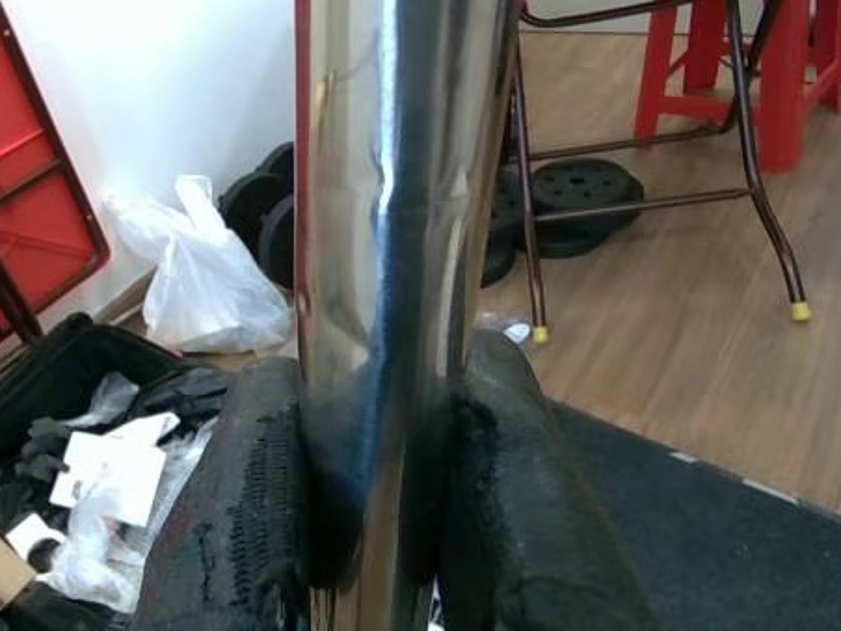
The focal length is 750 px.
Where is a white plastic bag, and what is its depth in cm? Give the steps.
Location: (211, 300)
Endpoints: (174, 208), (230, 352)
Apparent size = √((230 − 174)² + (352 − 208)²) = 155 px
True size ≈ 28.6 cm
Depth = focal length × true size / apparent size = 750 × 28.6 / 155 = 138.4 cm
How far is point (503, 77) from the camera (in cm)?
6.7
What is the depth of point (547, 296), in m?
1.374
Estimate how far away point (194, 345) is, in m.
1.363
